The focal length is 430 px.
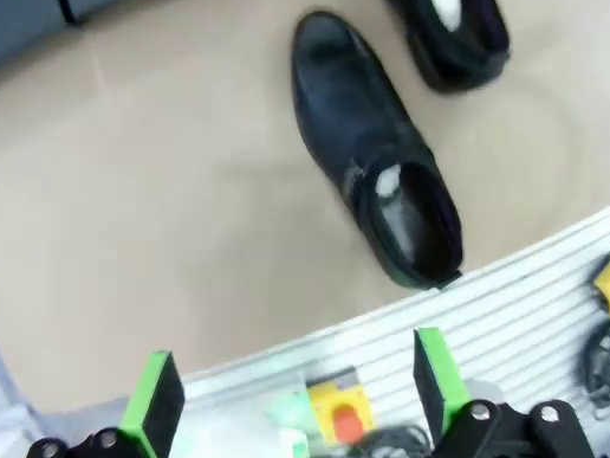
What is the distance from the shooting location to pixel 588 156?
0.431m

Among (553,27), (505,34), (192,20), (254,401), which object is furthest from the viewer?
(254,401)

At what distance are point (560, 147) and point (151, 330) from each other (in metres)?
0.491

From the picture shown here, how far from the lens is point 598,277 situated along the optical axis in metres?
0.572

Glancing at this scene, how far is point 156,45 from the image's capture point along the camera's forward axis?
1.241 ft

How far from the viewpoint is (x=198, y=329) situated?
0.412m

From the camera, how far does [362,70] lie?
1.165 feet

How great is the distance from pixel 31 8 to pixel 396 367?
617mm

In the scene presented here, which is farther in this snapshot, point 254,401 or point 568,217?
point 254,401

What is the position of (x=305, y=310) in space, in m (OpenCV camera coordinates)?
(0.001, 0.081, 0.419)

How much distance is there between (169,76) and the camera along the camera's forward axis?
0.383m

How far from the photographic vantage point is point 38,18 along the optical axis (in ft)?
0.989

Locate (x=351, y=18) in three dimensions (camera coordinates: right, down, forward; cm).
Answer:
(4.8, -21.0, 39.3)

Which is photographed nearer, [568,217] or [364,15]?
[364,15]

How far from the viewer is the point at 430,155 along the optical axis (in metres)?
0.327

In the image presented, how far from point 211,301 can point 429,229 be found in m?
0.217

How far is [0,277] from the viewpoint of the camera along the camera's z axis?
386 mm

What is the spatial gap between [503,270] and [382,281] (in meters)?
0.261

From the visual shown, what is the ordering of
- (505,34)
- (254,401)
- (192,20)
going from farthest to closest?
(254,401)
(192,20)
(505,34)

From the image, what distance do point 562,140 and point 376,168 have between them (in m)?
0.271

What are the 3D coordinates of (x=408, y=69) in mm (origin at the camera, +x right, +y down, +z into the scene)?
(105, -160, 404)

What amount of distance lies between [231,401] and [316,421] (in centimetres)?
12.3

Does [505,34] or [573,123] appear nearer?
[505,34]
